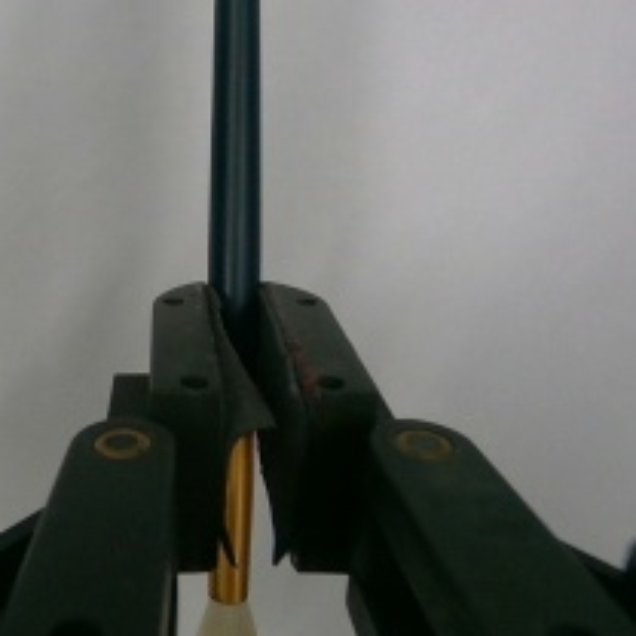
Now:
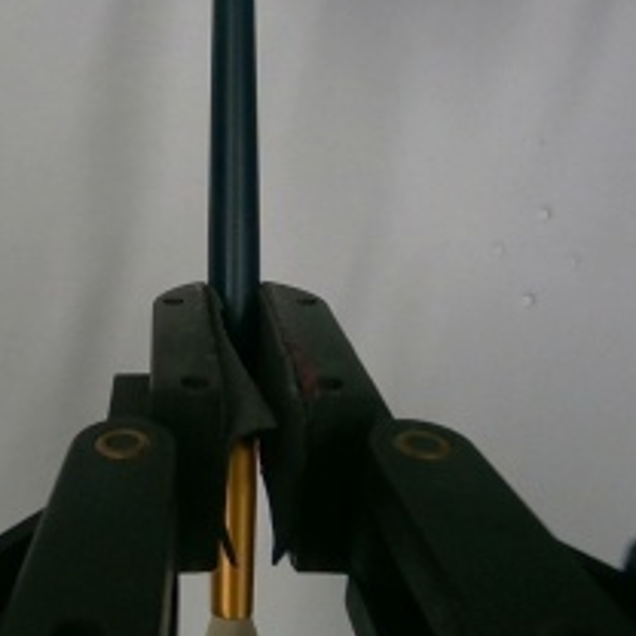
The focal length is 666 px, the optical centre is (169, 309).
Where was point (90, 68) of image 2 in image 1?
out of view
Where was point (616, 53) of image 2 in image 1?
out of view
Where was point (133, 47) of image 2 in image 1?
out of view
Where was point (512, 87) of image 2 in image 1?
out of view
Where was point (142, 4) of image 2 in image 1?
out of view
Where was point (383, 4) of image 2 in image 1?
out of view
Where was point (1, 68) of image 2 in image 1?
out of view
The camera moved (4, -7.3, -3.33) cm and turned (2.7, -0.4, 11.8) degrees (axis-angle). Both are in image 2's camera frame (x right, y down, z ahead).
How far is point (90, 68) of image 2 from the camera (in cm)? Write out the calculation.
Match in image 1: out of view, so can't triangulate
Depth by eye ≈ 17.7 cm
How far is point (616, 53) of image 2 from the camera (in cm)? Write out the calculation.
Match in image 1: out of view, so can't triangulate
Depth by eye ≈ 16.9 cm
